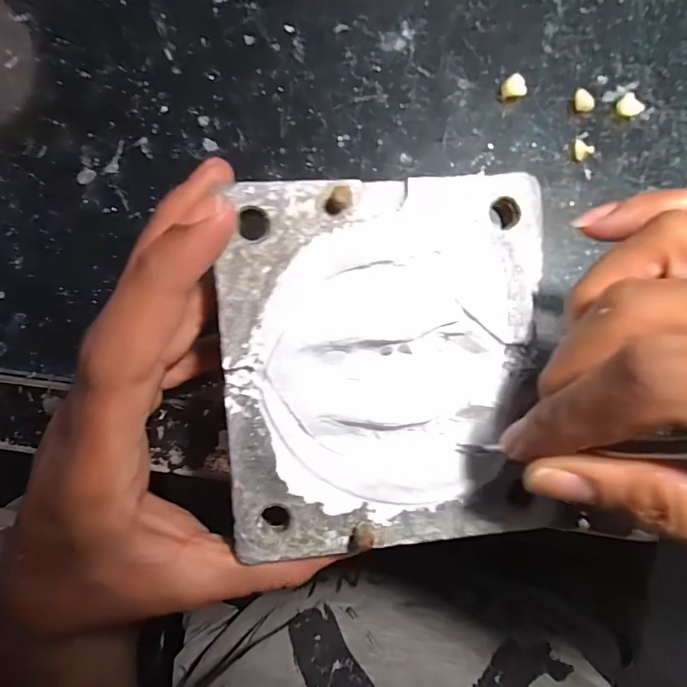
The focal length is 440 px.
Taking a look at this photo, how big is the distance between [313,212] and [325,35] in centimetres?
13.4

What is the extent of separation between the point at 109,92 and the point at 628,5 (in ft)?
0.866

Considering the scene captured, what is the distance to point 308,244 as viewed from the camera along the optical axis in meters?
0.146

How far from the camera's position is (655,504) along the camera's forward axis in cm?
10.9

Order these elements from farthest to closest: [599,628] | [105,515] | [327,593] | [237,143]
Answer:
[599,628]
[327,593]
[237,143]
[105,515]

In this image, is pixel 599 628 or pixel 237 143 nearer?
pixel 237 143

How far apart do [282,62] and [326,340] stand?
6.29 inches

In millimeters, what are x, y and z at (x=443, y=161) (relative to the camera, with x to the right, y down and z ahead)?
(49, -88, 210)

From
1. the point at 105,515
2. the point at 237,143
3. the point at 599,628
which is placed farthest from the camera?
the point at 599,628

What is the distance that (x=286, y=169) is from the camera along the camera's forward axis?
213mm

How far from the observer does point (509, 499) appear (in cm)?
15.6

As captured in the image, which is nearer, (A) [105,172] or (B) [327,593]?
(A) [105,172]

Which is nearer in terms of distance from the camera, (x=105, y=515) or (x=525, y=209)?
(x=105, y=515)

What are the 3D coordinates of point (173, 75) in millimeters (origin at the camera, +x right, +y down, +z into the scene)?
(-86, -136, 221)

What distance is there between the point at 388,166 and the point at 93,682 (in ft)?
0.955

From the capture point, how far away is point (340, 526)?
15.0cm

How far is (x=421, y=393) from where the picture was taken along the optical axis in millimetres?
155

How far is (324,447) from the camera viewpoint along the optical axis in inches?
5.93

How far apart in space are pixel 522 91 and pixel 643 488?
0.188 m

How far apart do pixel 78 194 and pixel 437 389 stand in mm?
194

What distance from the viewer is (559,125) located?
0.212 meters

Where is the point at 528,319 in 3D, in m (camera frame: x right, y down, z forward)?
(0.066, -0.008, 0.156)

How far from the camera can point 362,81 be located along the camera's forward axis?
0.711 feet
